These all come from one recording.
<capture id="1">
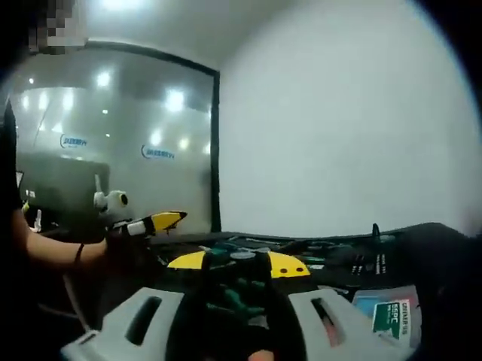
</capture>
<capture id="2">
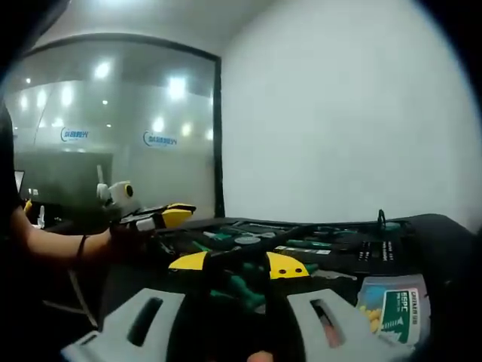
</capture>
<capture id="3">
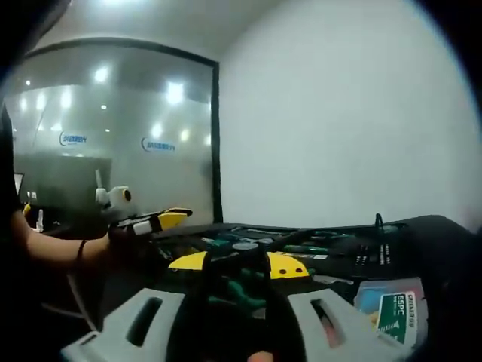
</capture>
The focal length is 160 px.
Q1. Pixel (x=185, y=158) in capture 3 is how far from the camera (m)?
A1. 1.066

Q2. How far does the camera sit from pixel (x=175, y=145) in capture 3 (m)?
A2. 1.028

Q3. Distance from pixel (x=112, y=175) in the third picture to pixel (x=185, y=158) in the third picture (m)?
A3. 0.525

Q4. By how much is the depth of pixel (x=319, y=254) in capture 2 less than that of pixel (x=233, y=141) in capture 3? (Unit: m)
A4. 0.871

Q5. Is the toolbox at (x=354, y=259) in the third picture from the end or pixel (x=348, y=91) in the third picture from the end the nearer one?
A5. toolbox at (x=354, y=259) in the third picture from the end

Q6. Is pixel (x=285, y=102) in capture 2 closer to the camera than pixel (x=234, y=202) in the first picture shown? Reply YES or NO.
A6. YES

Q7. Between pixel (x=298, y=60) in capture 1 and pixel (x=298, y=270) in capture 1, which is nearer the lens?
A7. pixel (x=298, y=270) in capture 1

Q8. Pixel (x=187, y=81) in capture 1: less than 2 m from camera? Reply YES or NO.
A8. YES

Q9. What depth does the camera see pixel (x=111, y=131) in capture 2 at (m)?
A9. 0.735

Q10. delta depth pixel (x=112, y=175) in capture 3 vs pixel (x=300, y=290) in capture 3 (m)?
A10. 0.683

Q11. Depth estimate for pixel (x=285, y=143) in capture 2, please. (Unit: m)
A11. 0.733

